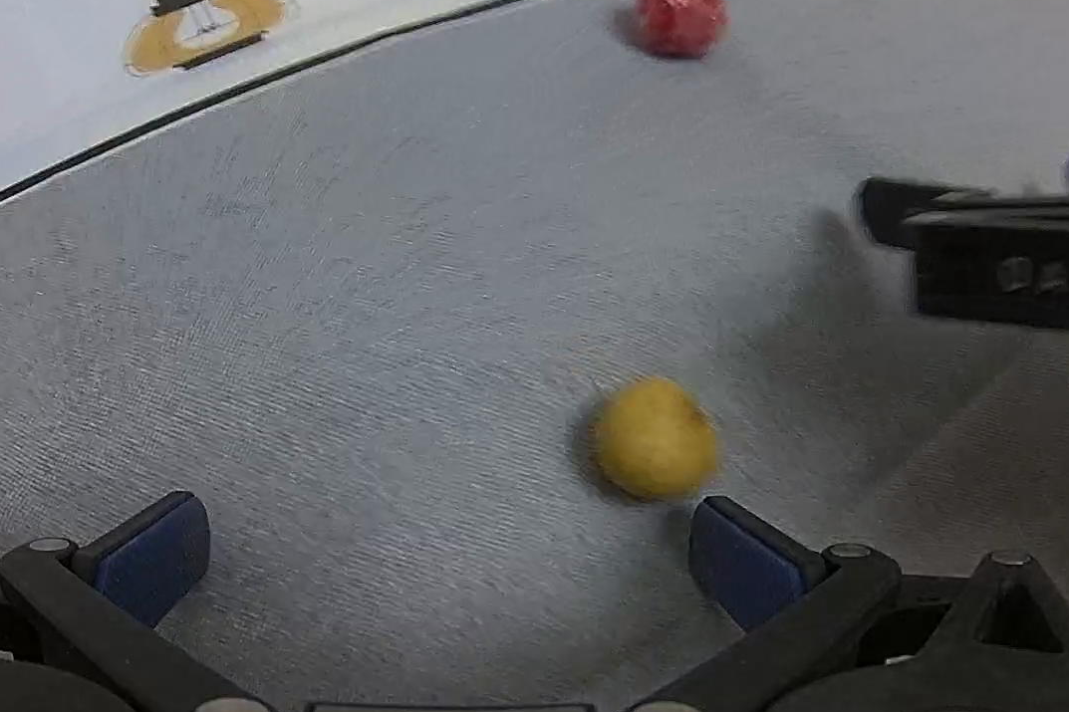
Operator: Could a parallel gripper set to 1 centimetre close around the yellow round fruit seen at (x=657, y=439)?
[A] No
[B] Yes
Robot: [A] No
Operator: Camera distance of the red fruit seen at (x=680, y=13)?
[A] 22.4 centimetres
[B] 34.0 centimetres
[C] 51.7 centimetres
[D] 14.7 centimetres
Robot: [A] 22.4 centimetres
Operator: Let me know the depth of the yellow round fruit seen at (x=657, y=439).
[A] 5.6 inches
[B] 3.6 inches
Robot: [A] 5.6 inches
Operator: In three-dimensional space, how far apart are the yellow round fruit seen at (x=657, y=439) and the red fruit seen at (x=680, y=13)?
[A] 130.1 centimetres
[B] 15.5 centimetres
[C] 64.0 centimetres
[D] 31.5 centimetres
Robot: [B] 15.5 centimetres
